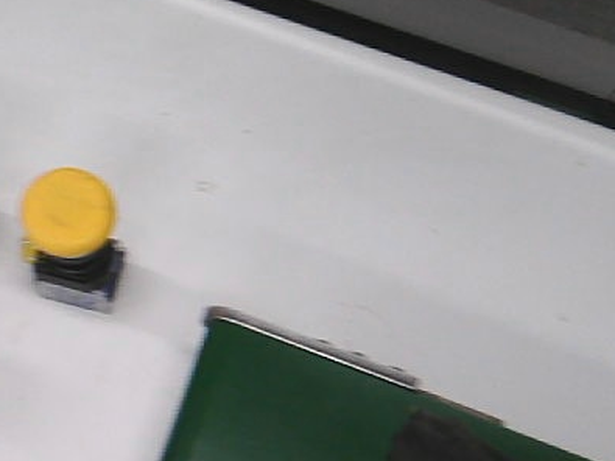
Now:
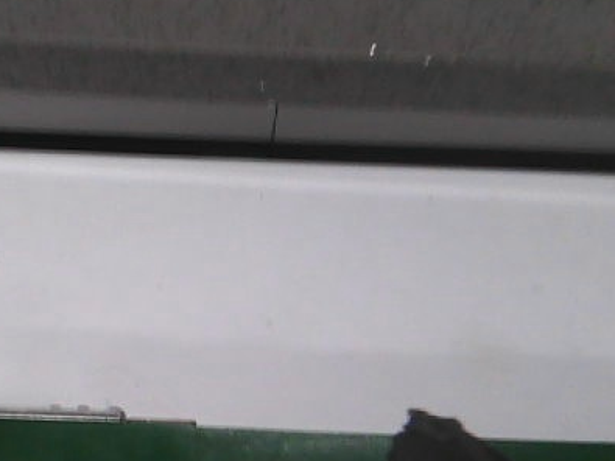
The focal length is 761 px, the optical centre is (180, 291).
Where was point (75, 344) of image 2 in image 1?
[320, 267]
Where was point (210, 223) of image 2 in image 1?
[510, 174]
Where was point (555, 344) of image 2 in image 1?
out of view
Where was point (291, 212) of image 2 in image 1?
[612, 192]
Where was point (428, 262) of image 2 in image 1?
out of view
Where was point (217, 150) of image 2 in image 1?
[538, 88]
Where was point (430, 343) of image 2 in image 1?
out of view
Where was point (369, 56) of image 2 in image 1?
out of view
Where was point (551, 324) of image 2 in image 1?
out of view
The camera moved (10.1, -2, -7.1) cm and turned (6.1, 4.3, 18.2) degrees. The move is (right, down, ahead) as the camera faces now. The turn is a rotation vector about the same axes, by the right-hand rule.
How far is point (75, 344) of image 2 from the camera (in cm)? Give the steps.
Match in image 1: (320, 267)
Lens distortion: small
With the camera's turn undone = (320, 267) rotated by (-6.1, -4.3, -18.2) degrees = (261, 313)
Disparity in x = 261 - 75 = 186 px
Pixels from centre = 261 - 180 = 81 px
Depth = (focal length * move right - pixels from centre * move ahead) / disparity = (761 * 10.1 - 81 * (-7.1)) / 186 = (7686.1 - (-575.1)) / 186 = 8261.2 / 186 = 44.4 cm
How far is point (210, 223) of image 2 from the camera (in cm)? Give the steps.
Match in image 1: (510, 174)
Lens distortion: small
With the camera's turn undone = (510, 174) rotated by (-6.1, -4.3, -18.2) degrees = (402, 173)
Disparity in x = 402 - 210 = 192 px
Pixels from centre = 402 - 180 = 222 px
Depth = (focal length * move right - pixels from centre * move ahead) / disparity = (761 * 10.1 - 222 * (-7.1)) / 192 = (7686.1 - (-1576.2)) / 192 = 9262.3 / 192 = 48.2 cm
